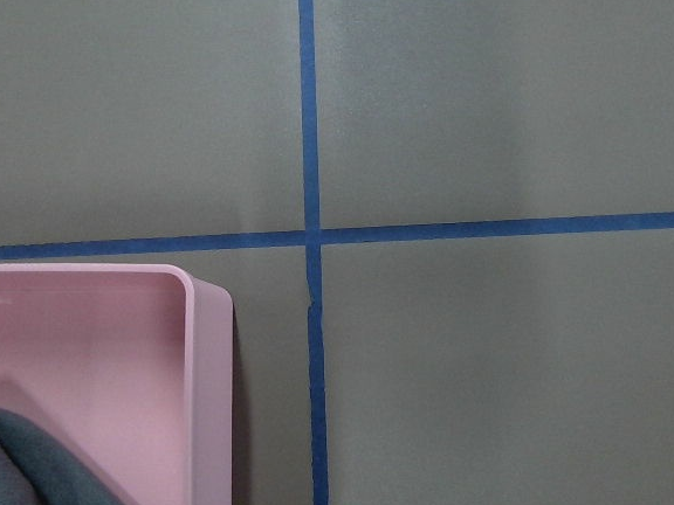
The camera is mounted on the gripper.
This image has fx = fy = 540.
The range from the camera to point (376, 382) is 35.0 cm.
The distance of point (542, 91) from point (376, 382) is about 21.8 cm.
In this image, the depth of point (558, 25) is roughly 35.7 cm.
The Euclidean distance from point (619, 406) to point (45, 244) measures 39.3 cm.
